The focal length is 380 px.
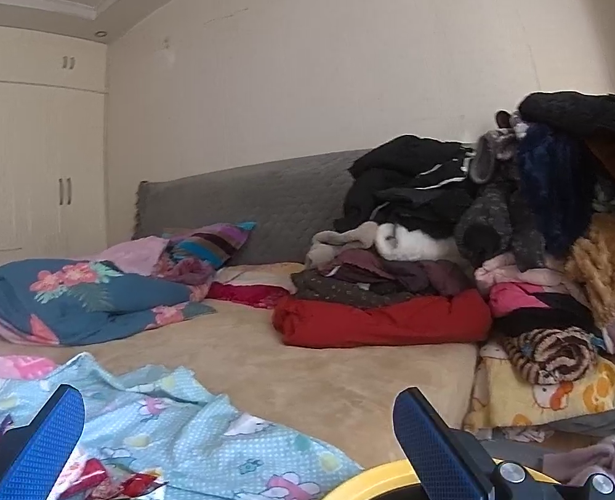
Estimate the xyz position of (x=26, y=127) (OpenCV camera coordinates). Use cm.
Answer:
(-217.4, -105.9, 229.0)

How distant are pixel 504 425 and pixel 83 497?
77.8 cm

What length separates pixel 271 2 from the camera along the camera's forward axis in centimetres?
198.6

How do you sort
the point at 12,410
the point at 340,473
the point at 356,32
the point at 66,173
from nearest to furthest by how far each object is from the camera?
the point at 340,473
the point at 12,410
the point at 356,32
the point at 66,173

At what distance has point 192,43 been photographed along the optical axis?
234.2 centimetres

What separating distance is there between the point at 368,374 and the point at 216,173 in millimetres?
1756

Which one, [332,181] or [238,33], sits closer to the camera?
[332,181]

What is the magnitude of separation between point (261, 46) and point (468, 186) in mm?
1673

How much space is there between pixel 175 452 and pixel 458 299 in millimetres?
714

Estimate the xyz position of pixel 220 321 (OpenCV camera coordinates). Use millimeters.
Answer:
(-267, 220, 1133)

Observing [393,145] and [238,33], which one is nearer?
[393,145]

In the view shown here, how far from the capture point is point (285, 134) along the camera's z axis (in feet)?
6.665

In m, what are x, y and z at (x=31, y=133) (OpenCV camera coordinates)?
(-2.145, -1.016, 2.337)

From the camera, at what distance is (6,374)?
508mm

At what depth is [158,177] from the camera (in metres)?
2.598

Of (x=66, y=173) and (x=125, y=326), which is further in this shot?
(x=66, y=173)

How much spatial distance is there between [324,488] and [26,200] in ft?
9.980

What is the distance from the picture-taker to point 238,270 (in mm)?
1702

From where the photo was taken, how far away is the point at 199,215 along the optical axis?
2062 mm

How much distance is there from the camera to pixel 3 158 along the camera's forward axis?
2.138 metres

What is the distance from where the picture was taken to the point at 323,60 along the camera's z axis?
6.141 feet

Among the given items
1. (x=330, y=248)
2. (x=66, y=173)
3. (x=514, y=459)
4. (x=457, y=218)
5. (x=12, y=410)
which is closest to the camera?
(x=12, y=410)

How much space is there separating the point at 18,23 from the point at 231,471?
3557 mm
